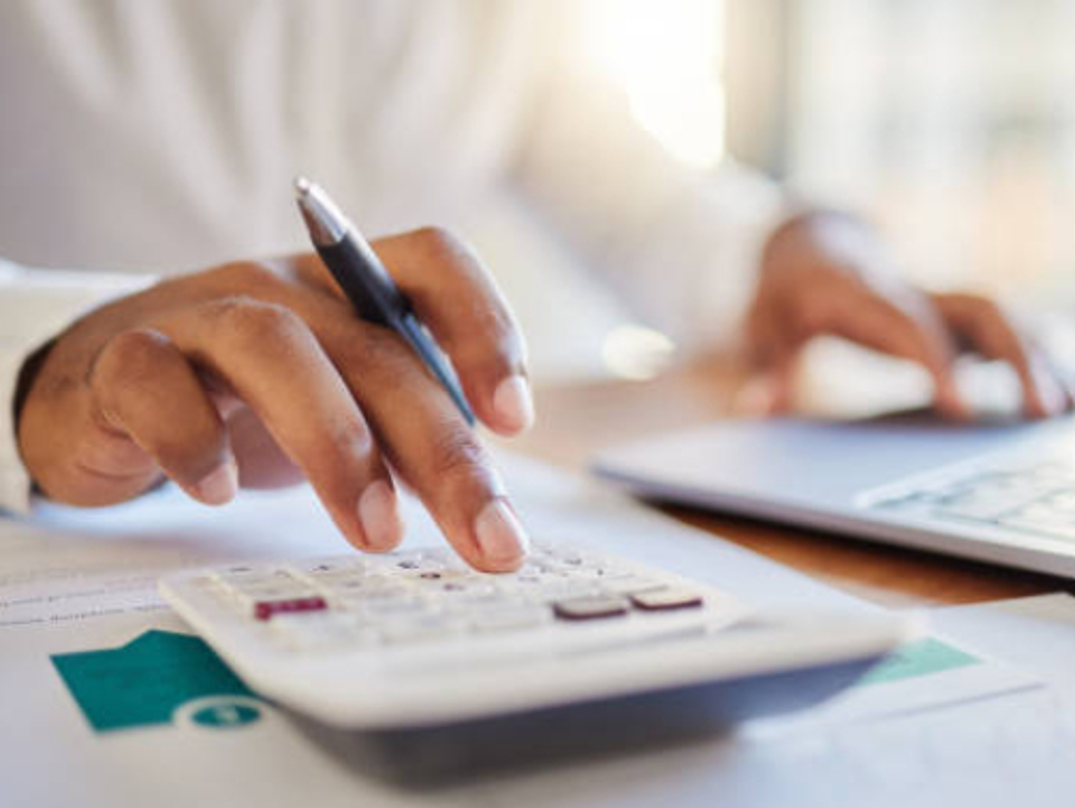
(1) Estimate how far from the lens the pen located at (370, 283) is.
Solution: 19.6 inches
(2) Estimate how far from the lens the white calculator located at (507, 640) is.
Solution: 14.5 inches
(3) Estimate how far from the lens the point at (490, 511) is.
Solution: 17.2 inches
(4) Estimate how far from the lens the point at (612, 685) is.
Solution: 13.5 inches
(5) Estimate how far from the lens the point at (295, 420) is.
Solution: 17.8 inches
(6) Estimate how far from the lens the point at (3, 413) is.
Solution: 21.8 inches
